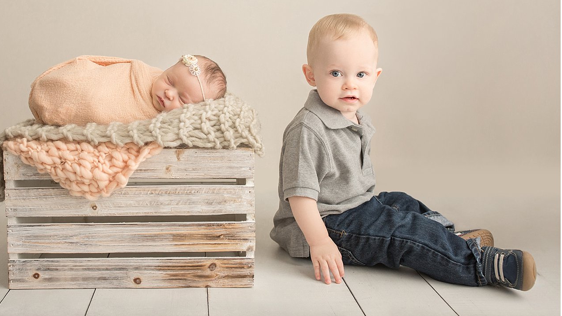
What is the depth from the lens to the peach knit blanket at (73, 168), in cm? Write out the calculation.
Opposite edges: (3, 143), (162, 148)
Real size across the line of sight ≈ 36.6 cm
Apparent size = √((162 − 3)² + (148 − 143)²) = 159 px
Focal length ≈ 650 px
Depth = focal length × real size / apparent size = 650 × 36.6 / 159 = 149.6 cm
